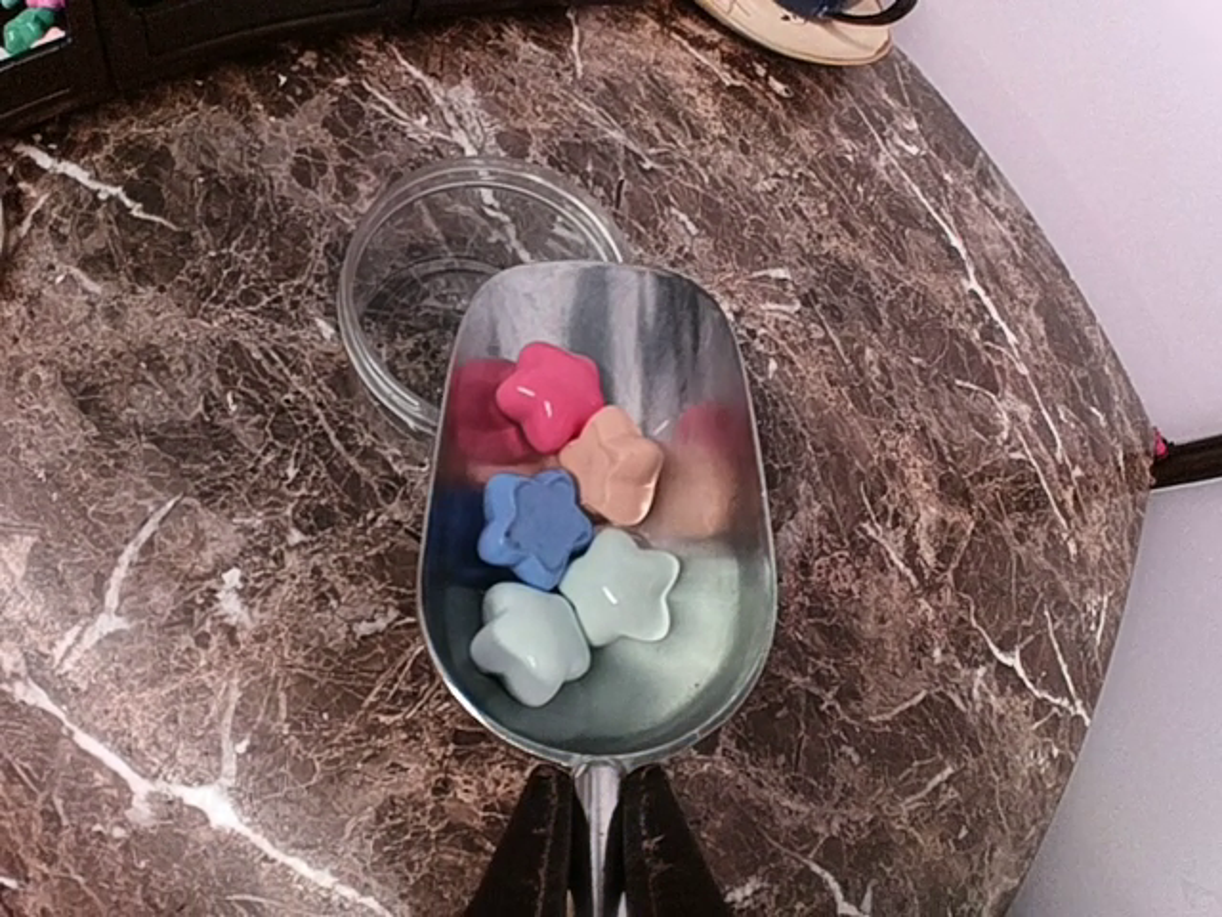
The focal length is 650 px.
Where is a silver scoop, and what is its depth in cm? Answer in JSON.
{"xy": [655, 333], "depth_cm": 13.1}
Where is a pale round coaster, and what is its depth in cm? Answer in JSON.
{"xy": [804, 39], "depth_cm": 31.9}
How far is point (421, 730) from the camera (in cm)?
19.7
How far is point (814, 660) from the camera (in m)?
0.259
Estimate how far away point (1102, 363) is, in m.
0.421
